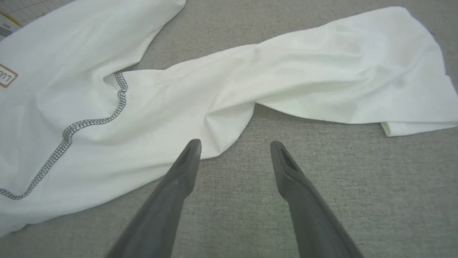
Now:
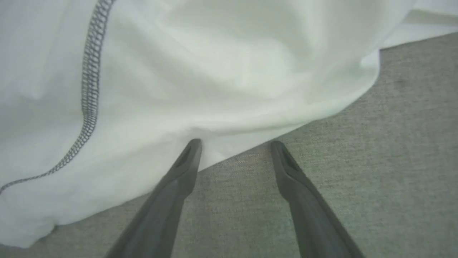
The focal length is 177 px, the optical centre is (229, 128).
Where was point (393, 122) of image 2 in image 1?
[413, 193]
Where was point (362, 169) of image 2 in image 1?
[389, 231]
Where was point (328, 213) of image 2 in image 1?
on the gripper
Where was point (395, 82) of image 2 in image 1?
[414, 162]
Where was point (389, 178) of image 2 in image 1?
[411, 241]
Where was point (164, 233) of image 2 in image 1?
on the gripper
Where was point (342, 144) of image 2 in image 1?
[372, 207]
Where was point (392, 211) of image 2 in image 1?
out of view
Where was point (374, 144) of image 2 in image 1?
[398, 211]
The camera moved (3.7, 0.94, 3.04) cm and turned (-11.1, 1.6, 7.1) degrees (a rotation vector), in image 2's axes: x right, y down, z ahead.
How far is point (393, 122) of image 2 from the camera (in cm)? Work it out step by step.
Match in image 1: (413, 193)
Lens distortion: too large to triangulate
Estimated depth ≈ 9.5 cm
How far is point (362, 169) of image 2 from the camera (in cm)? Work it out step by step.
Match in image 1: (389, 231)
Lens distortion: too large to triangulate
Estimated depth ≈ 9.5 cm
